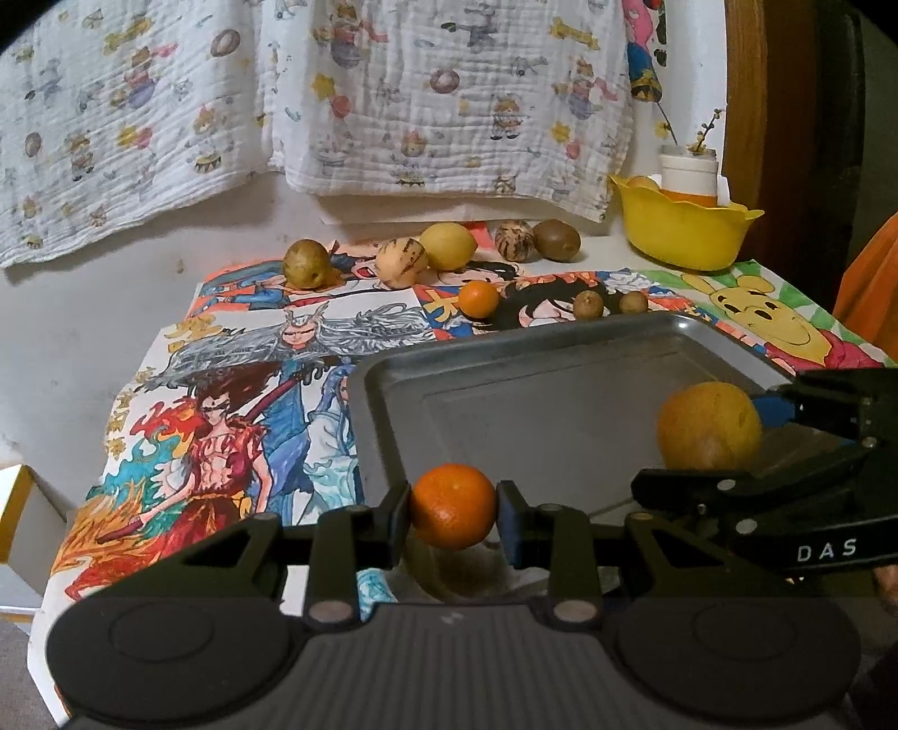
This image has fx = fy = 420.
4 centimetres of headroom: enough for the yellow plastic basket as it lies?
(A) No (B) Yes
(A) No
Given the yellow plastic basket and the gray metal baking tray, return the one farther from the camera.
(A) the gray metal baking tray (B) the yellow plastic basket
(B) the yellow plastic basket
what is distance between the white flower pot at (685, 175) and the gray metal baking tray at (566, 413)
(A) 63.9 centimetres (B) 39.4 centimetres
(B) 39.4 centimetres
